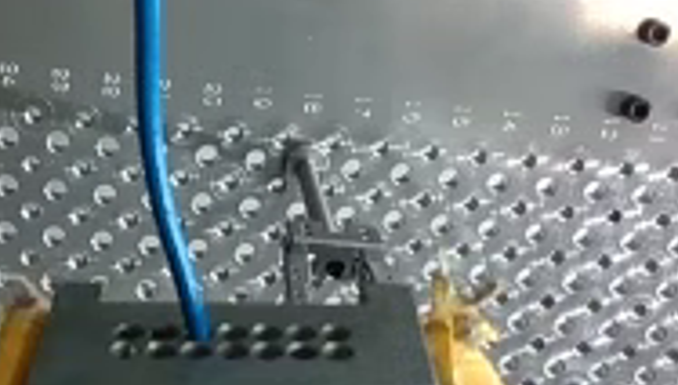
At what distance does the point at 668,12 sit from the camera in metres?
0.439

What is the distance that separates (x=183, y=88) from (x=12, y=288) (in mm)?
108

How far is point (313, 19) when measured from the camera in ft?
1.392

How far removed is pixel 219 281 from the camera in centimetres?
44.5

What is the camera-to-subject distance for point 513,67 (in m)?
0.439

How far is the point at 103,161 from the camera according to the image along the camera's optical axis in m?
0.429

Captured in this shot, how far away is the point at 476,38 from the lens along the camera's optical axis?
1.424 ft

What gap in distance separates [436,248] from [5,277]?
0.585ft

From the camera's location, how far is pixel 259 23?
42.2 centimetres

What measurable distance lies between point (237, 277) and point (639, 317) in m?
0.173

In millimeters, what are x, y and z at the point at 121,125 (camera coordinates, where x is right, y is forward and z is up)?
(-86, 426, 27)

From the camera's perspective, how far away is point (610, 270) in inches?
18.44

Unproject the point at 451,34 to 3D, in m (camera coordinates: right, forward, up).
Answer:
(0.043, 0.433, 0.060)

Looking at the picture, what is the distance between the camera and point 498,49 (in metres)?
0.436

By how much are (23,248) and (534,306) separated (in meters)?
0.216

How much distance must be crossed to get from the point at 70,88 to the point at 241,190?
0.078m

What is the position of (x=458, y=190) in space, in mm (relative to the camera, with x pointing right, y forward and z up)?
(48, 450, 0)

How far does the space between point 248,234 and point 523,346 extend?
0.130 meters
